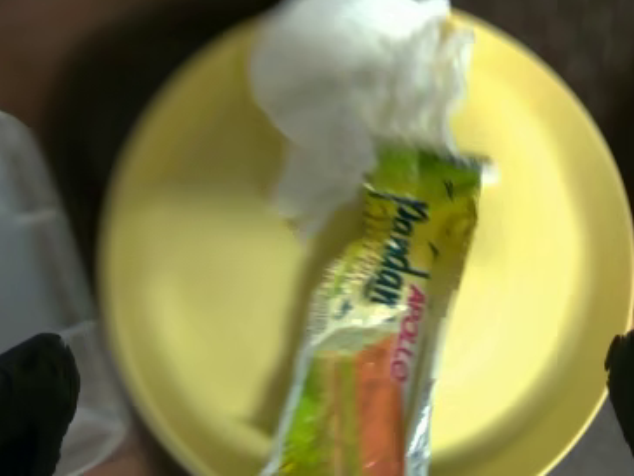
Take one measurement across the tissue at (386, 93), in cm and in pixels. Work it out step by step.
Real size ≈ 7.2 cm
Edges: (269, 115), (464, 80)
Size in the image = √((464 - 269)² + (115 - 80)²) = 198 px
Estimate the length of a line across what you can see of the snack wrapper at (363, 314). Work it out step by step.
Real size ≈ 4.7 cm
Edges: (311, 304), (440, 330)
Size in the image = √((440 - 311)² + (330 - 304)²) = 132 px
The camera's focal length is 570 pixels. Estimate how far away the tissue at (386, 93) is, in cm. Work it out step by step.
Distance = focal length × real size / size in the image = 570 × 7.2 / 198 = 20.7 cm
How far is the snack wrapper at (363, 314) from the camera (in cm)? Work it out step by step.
Distance = focal length × real size / size in the image = 570 × 4.7 / 132 = 20.3 cm
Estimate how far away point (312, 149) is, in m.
0.20
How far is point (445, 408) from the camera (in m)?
0.21
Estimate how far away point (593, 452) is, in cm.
20.5
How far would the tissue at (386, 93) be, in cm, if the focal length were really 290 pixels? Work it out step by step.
Distance = focal length × real size / size in the image = 290 × 7.2 / 198 = 10.5 cm
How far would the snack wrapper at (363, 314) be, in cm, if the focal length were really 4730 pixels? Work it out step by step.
Distance = focal length × real size / size in the image = 4730 × 4.7 / 132 = 168.4 cm
